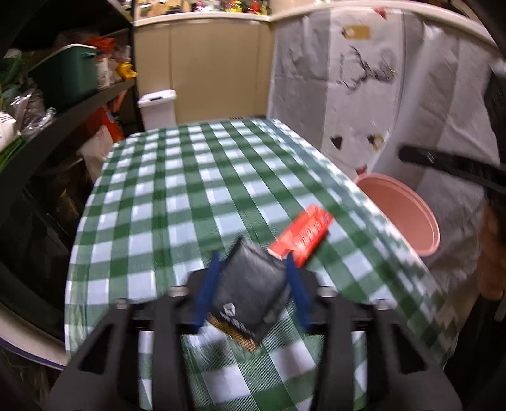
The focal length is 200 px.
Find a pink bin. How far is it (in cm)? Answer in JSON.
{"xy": [408, 212], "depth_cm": 40.0}
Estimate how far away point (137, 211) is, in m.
0.242
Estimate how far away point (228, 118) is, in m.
1.222
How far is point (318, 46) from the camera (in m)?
0.561
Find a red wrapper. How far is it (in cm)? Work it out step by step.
Location: (302, 236)
Opposite edges: (289, 225), (317, 246)
Span in the image = √((317 - 289)² + (246 - 225)²) = 35 px
Physical span ≈ 3.8 cm
Distance from the camera = focal length · physical span / span in the image = 200 · 3.8 / 35 = 21.7 cm
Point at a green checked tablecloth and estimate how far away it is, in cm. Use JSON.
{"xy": [190, 190], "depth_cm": 28.2}
